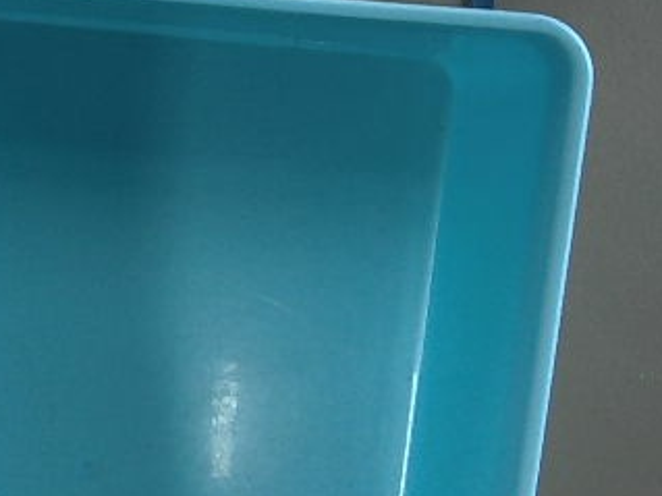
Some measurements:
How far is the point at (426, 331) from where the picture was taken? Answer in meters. 0.34 meters.
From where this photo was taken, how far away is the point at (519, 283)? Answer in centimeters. The depth is 25 centimeters.
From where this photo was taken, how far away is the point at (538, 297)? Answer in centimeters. The depth is 24 centimeters.
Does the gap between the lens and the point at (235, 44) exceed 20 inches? No.
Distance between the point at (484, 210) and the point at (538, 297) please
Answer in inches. roughly 2 inches
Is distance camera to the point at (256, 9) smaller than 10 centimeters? No.
